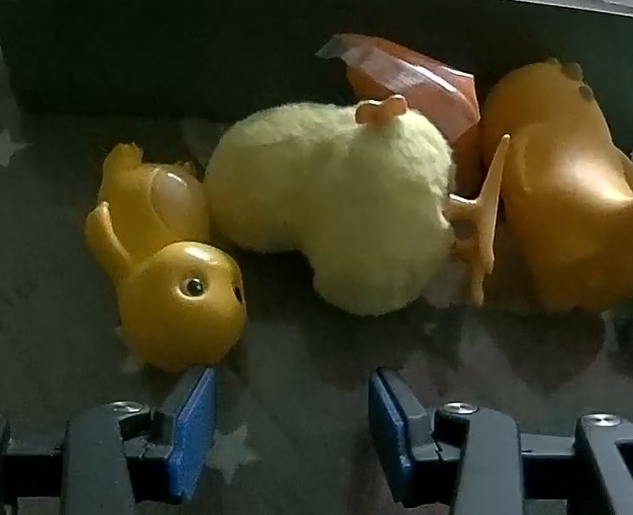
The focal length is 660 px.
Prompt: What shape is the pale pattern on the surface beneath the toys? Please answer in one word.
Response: Stars

Prompt: Camera distance of the point at pixel (x=217, y=30)?
Response: 8.8 inches

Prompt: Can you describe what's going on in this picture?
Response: A fuzzy pale yellow chick toy lies on its side between two smooth yellow-orange toys, with an orange item partly covered in clear, shiny material behind it. They rest on a dark surface with a pale star pattern. A gripper with blue-tipped fingers reaches in from the bottom edge.

Prompt: please estimate depth for the plush chick at pixel (x=334, y=212)
Response: 6.9 inches

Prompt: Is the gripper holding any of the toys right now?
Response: No, it's empty.

